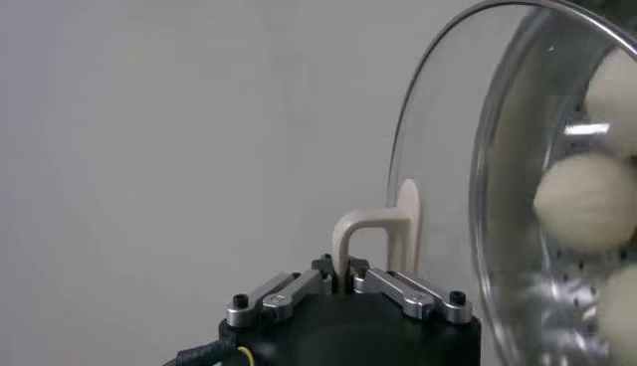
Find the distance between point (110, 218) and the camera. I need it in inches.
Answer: 22.7 in
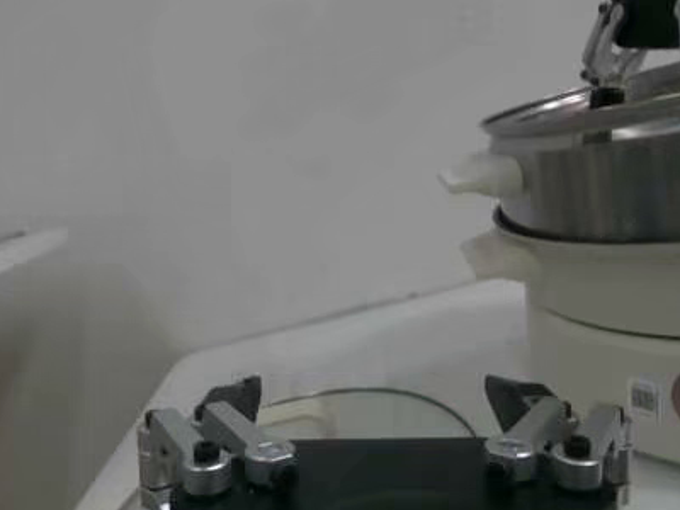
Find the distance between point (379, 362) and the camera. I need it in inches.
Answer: 22.7 in
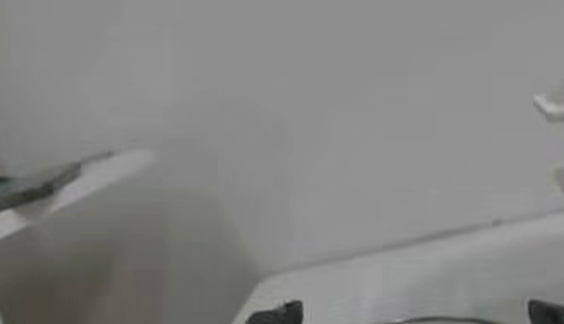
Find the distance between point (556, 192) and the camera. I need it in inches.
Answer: 26.1 in
